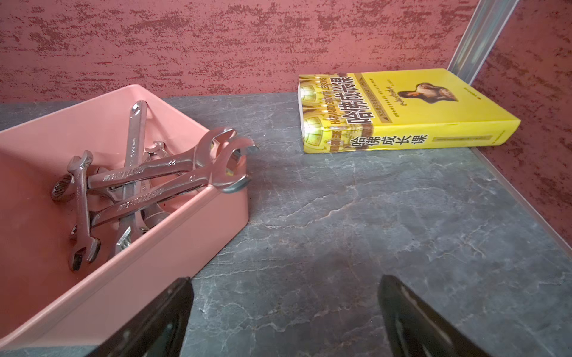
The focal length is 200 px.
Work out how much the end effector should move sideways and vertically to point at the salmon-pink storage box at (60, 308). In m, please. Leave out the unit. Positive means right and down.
(-0.109, 0.010)
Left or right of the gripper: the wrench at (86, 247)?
left
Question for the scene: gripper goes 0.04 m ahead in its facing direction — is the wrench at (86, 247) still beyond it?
yes
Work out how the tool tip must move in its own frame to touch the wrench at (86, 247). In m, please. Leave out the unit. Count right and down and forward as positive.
(-0.177, 0.046, 0.069)
